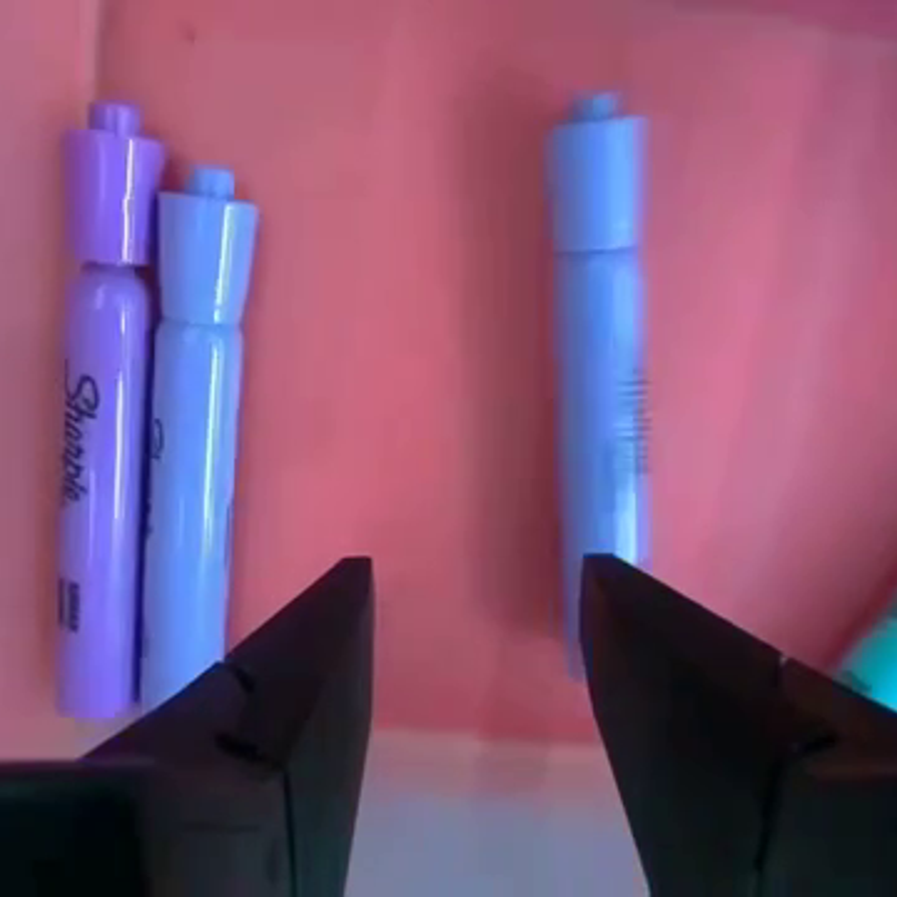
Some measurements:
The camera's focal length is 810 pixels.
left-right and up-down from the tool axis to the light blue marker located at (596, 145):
2cm right, then 6cm up
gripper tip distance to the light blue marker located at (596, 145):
9cm
